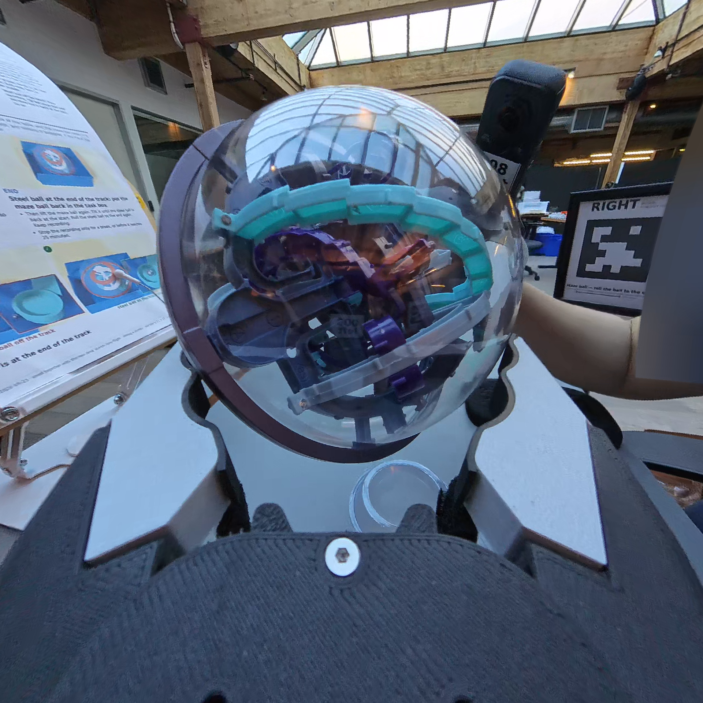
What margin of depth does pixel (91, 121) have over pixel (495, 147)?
354.5 centimetres

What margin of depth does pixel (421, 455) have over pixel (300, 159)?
27.0 centimetres

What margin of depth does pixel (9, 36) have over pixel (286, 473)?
258.1 centimetres

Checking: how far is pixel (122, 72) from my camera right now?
405.2 centimetres

